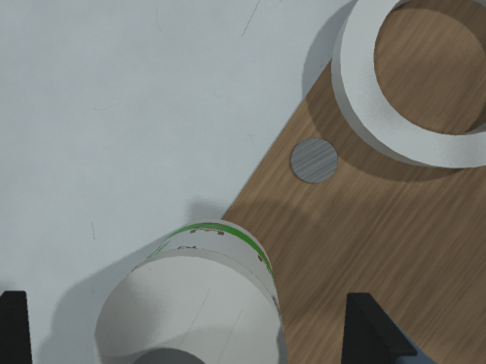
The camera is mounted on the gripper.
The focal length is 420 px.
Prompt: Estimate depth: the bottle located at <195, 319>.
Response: Approx. 13.0 cm.

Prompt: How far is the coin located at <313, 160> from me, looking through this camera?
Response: Approx. 23.9 cm.

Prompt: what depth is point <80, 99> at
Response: Approx. 24.4 cm.

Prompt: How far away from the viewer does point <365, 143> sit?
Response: Approx. 24.0 cm.

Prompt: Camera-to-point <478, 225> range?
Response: Approx. 24.1 cm.

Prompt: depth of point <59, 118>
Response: Approx. 24.4 cm.

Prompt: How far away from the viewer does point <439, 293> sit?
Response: Approx. 24.4 cm.

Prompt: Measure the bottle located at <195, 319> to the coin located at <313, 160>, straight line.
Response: Approx. 13.3 cm.

